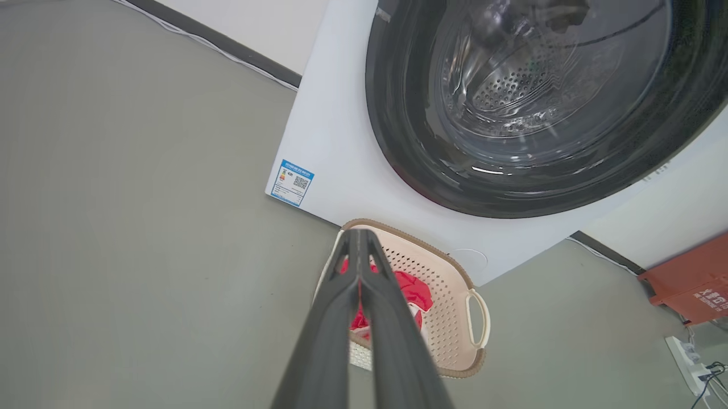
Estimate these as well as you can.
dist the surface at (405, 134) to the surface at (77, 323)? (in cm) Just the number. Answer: 59.2
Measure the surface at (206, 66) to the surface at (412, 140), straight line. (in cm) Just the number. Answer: 71.5
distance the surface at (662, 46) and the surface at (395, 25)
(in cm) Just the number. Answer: 36.3
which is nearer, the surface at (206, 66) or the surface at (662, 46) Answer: surface at (662, 46)
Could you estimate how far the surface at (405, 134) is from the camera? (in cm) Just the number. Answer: 49.2
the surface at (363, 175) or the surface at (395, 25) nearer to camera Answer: surface at (395, 25)
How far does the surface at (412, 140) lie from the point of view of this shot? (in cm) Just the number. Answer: 49.6
